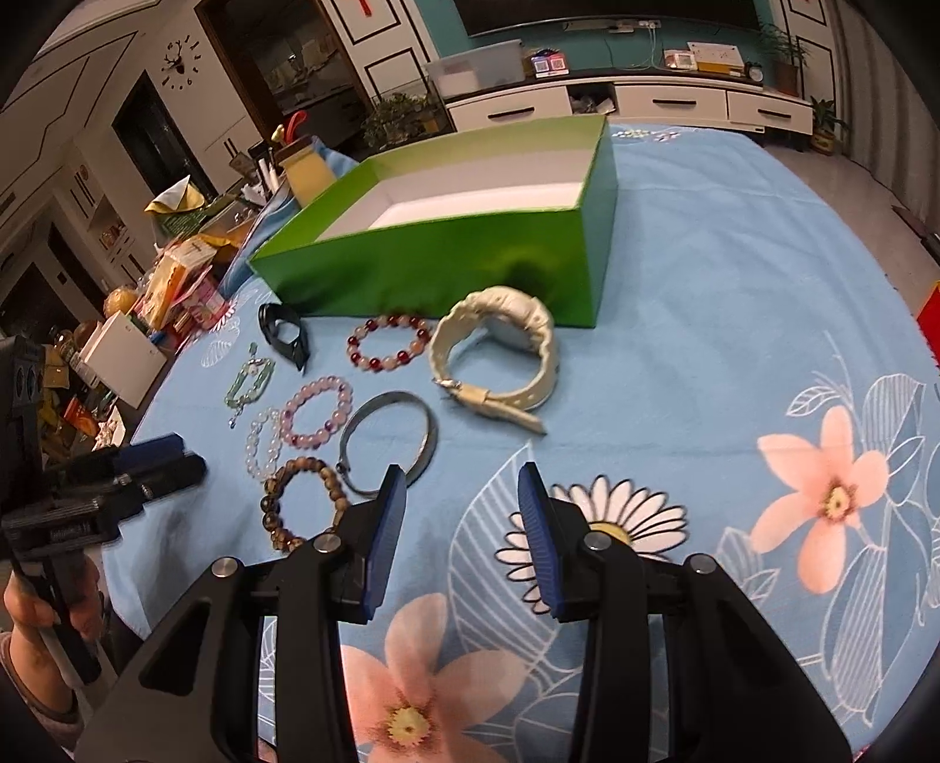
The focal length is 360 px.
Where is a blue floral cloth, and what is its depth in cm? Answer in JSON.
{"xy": [745, 409], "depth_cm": 13.2}
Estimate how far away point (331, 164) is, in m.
0.506
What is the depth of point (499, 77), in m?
1.287
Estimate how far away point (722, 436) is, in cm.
13.0
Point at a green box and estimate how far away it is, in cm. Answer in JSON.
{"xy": [543, 181], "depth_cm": 31.6}
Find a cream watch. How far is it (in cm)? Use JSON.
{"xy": [514, 316], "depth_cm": 16.7}
